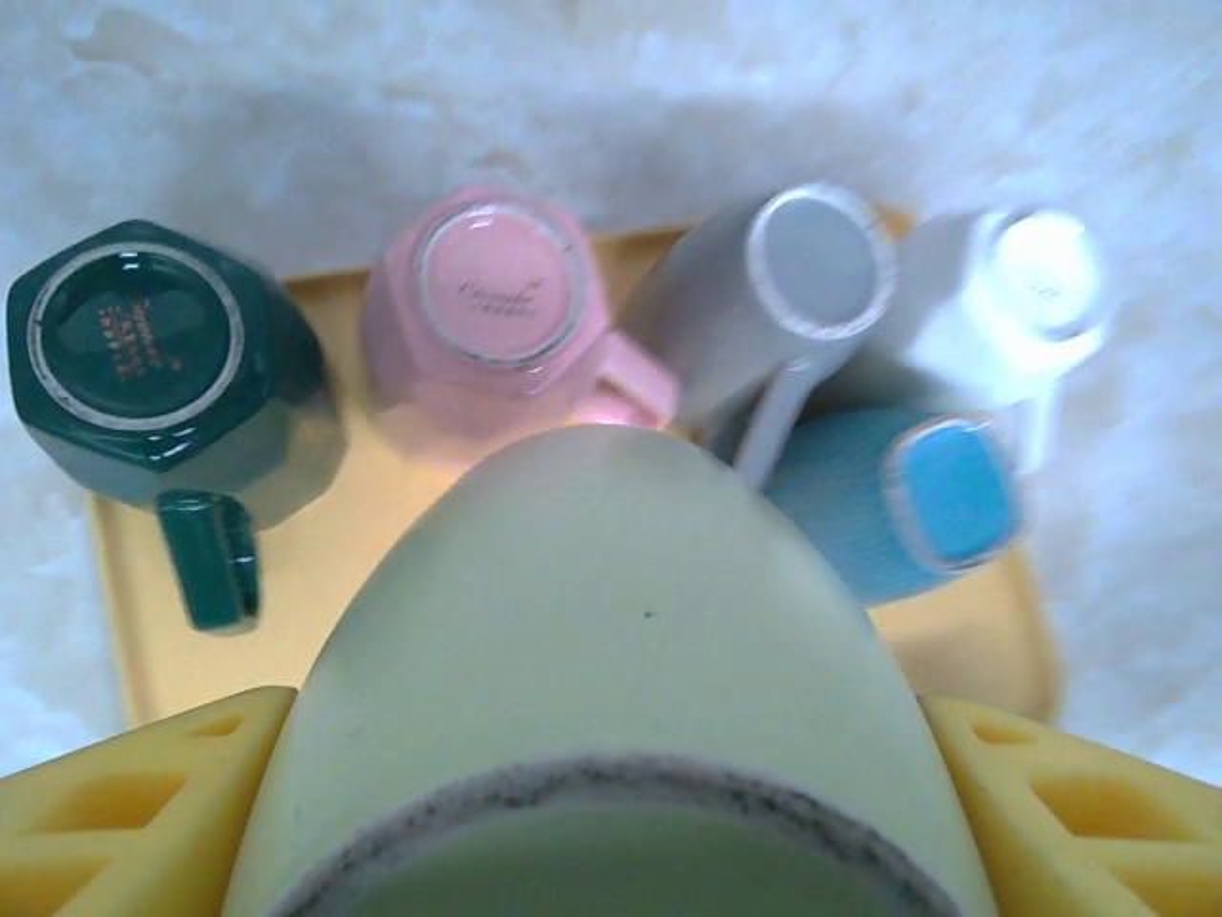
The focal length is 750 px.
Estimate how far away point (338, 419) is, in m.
0.270
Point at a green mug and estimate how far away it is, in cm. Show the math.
Location: (167, 373)
Edge pixels: (91, 488), (297, 312)
Apparent size = √((297 - 91)² + (488 - 312)²) = 271 px
True size ≈ 7.0 cm
Depth = focal length · true size / apparent size = 750 · 7.0 / 271 = 19.4 cm
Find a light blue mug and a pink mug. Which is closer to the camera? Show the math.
Light blue mug: at (905, 497), depth ≈ 23.7 cm
Pink mug: at (489, 339), depth ≈ 20.3 cm
Depths: 20.3 < 23.7
Closer to the camera: pink mug
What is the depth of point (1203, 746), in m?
0.384
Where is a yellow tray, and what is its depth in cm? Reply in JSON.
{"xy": [969, 639], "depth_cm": 35.4}
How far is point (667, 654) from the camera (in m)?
0.064
